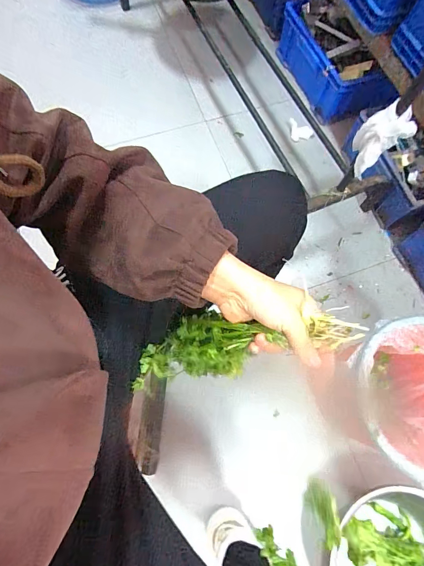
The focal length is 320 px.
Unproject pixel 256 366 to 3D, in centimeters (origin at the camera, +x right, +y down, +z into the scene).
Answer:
(10.5, 19.6, 75.8)

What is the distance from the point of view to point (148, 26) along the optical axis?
3.613 ft

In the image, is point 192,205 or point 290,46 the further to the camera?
point 290,46

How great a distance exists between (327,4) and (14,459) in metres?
1.202

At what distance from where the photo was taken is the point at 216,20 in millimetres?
1029

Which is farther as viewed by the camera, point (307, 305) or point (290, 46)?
point (290, 46)

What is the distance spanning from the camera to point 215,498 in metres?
0.689

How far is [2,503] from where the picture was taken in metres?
0.152

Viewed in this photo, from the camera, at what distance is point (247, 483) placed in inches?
27.57

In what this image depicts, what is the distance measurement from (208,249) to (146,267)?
0.185 feet

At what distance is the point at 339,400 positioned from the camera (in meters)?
0.730

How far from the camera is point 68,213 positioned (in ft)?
0.892

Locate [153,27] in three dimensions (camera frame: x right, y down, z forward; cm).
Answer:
(-19.7, -85.6, 108.9)

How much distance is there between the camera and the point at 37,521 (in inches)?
6.42

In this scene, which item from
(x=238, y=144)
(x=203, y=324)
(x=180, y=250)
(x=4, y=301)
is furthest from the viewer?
(x=238, y=144)

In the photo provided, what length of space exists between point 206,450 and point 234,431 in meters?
0.075

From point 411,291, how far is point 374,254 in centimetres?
13.4

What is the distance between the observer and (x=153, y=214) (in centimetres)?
28.4

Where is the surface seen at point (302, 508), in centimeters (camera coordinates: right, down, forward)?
(18.9, 46.8, 67.4)

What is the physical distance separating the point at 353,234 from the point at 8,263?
90.2 cm

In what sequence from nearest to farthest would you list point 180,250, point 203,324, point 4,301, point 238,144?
point 4,301 < point 180,250 < point 203,324 < point 238,144

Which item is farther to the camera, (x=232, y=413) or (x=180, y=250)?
(x=232, y=413)

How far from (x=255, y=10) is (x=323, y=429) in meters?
1.332
